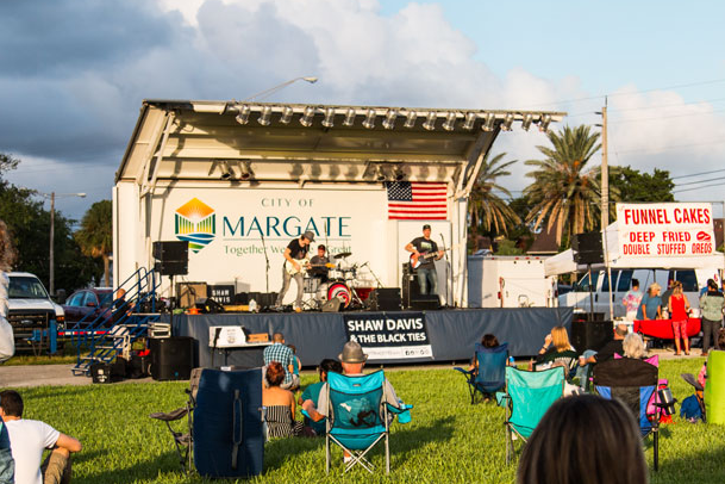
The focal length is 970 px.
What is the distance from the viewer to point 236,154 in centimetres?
2100

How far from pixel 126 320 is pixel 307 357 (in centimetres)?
356

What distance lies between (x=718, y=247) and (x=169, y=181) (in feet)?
177

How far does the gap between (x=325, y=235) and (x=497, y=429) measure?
40.4 ft

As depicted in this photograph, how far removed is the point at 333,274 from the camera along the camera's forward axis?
832 inches

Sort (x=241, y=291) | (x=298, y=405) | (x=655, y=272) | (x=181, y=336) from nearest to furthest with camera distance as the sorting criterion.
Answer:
1. (x=298, y=405)
2. (x=181, y=336)
3. (x=241, y=291)
4. (x=655, y=272)

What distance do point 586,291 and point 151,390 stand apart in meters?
15.3

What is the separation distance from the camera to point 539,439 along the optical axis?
7.21 feet

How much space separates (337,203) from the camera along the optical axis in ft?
72.6

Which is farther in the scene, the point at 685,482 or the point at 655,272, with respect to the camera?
the point at 655,272

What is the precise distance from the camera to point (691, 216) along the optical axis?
22.0 metres

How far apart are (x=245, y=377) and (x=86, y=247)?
194ft

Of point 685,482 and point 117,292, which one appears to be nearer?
point 685,482

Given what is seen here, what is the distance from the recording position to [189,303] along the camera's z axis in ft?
65.3

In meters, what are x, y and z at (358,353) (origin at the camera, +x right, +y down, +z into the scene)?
(-0.03, 0.99, 8.59)

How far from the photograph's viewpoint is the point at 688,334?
20.8 meters

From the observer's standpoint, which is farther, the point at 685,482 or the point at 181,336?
the point at 181,336

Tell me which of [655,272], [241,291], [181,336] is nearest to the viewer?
[181,336]

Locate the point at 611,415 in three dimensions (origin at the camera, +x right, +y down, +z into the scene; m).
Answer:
(0.56, 0.39, 2.19)

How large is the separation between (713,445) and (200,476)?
4654 mm

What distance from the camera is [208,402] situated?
787 cm

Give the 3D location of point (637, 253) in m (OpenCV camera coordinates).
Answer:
(6.21, 0.26, 21.71)

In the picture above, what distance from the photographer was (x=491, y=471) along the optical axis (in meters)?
7.79
